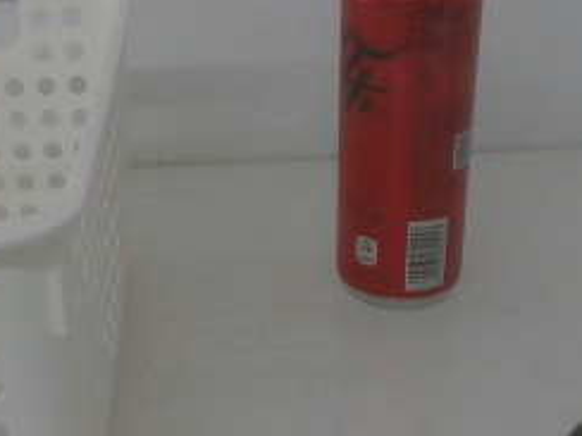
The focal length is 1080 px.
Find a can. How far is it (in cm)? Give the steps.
Pixel: (411, 8)
Endpoints: (339, 125), (471, 130)
Span in pixels = √((471 − 339)² + (130 − 125)²) = 132 px
True span ≈ 5.2 cm
Depth = focal length × true span ÷ span in pixels = 1080 × 5.2 ÷ 132 = 42.5 cm
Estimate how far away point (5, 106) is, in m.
0.509
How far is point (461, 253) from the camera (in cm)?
48.2
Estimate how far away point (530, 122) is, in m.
0.634
